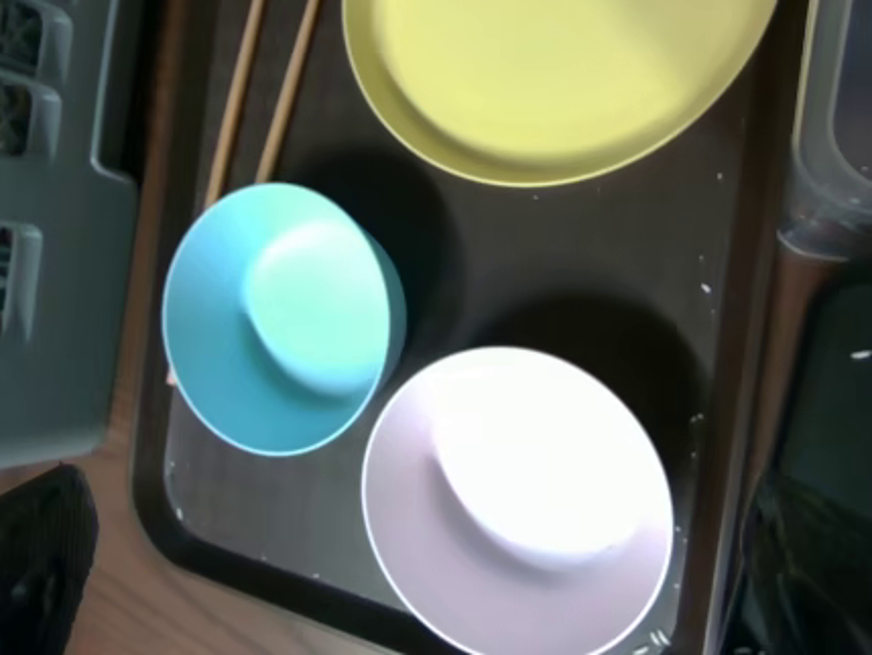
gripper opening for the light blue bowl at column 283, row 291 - 11.6 centimetres
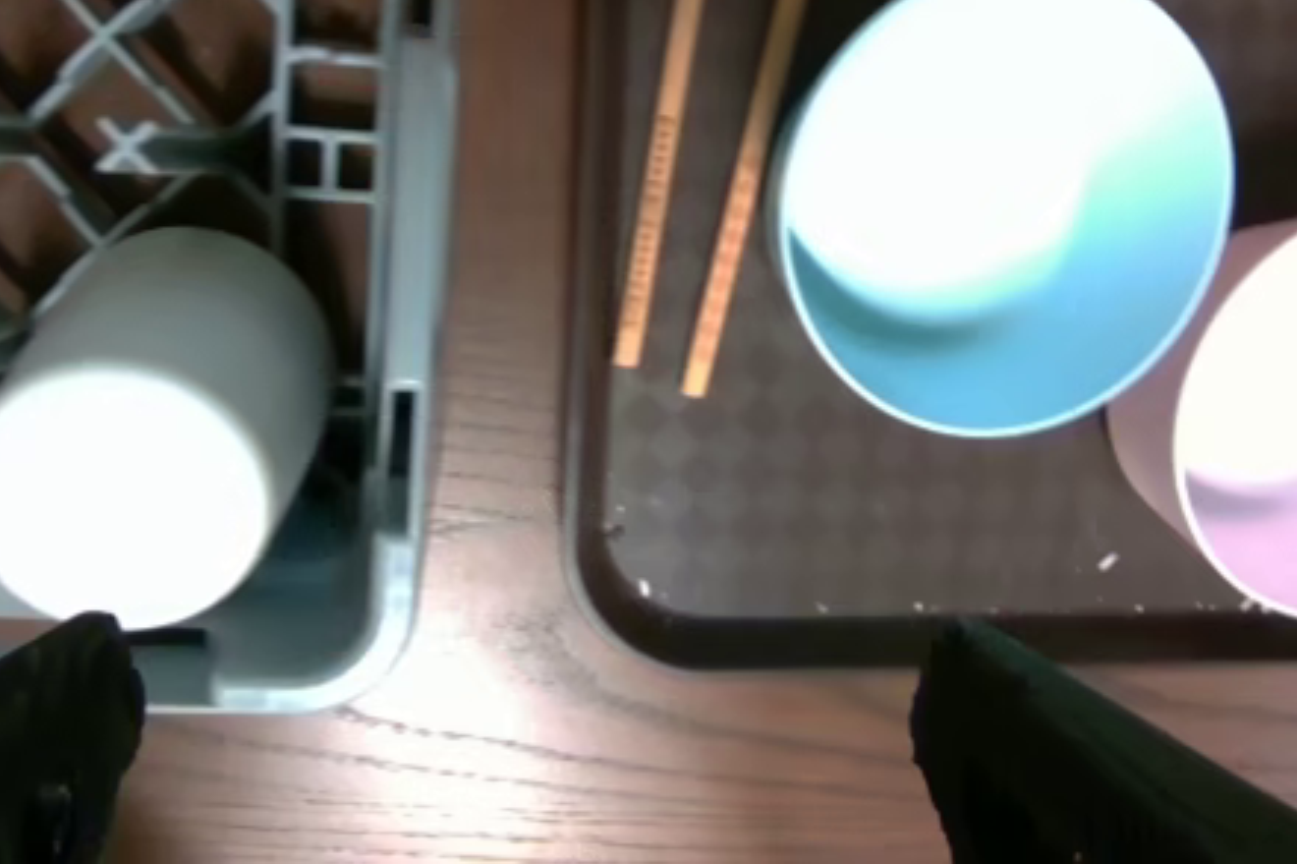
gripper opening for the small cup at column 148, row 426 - 5.9 centimetres
